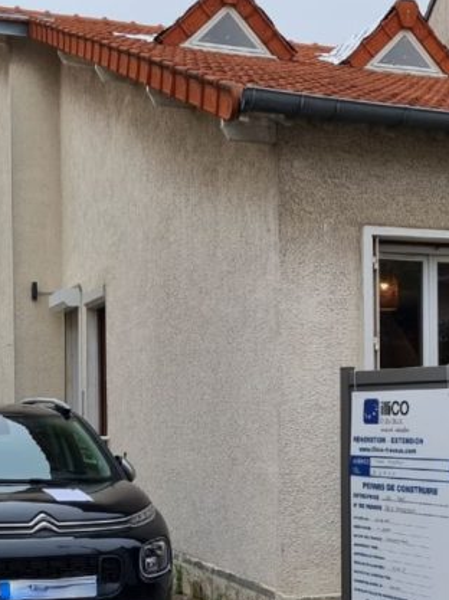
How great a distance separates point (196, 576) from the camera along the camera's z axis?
9.09 m

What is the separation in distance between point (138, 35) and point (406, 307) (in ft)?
25.4

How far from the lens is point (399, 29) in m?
12.7

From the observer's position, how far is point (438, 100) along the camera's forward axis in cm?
851

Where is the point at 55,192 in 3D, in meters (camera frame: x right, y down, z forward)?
(-2.17, -1.38, 14.95)

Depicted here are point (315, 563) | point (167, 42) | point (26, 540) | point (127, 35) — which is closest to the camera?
point (26, 540)

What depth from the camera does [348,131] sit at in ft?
25.9

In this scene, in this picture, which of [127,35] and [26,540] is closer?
[26,540]

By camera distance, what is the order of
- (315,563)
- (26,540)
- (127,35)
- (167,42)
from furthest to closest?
(127,35), (167,42), (315,563), (26,540)

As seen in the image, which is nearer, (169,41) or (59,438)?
(59,438)

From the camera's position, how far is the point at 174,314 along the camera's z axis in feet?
32.1

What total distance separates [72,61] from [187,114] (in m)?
4.45

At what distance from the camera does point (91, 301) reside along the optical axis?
12951 mm

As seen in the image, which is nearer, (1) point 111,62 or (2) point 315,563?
(2) point 315,563

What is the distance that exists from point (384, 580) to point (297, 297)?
243 centimetres

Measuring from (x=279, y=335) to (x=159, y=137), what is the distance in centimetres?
325

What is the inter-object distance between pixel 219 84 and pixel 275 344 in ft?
5.72

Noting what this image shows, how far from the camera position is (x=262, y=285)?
7.91 m

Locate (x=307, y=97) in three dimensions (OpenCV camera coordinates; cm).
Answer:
(52, -126, 718)

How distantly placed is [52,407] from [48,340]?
6.73m

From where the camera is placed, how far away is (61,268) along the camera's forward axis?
48.7ft

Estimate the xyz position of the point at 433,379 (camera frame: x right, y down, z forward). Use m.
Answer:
(1.03, 0.39, 5.54)

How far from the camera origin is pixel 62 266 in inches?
583
